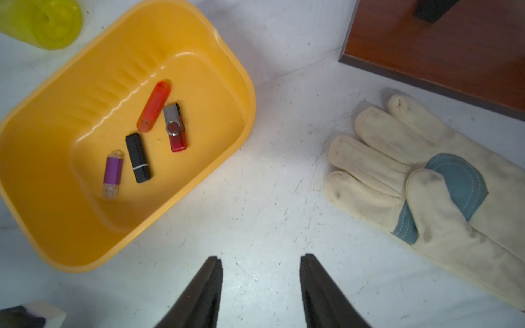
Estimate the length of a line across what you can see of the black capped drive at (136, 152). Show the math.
Actual size ~ 5.7 cm
Edge pixels: (131, 133), (144, 181)
Size in pixels = sqrt((144 - 131)**2 + (181 - 133)**2) = 50 px
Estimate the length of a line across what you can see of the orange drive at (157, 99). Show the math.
Actual size ~ 6.8 cm
Edge pixels: (141, 132), (167, 80)
Size in pixels = sqrt((167 - 141)**2 + (132 - 80)**2) = 58 px
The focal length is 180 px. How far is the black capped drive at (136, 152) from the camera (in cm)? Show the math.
Depth = focal length * actual size / size in pixels = 180 * 5.7 / 50 = 20.5 cm
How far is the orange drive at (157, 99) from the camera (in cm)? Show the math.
Depth = focal length * actual size / size in pixels = 180 * 6.8 / 58 = 21.1 cm
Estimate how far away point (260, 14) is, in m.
0.238
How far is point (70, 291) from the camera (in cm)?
22.7
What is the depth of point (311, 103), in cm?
22.9
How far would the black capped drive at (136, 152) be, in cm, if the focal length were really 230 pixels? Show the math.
Depth = focal length * actual size / size in pixels = 230 * 5.7 / 50 = 26.2 cm
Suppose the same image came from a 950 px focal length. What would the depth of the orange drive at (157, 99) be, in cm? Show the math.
Depth = focal length * actual size / size in pixels = 950 * 6.8 / 58 = 111.4 cm
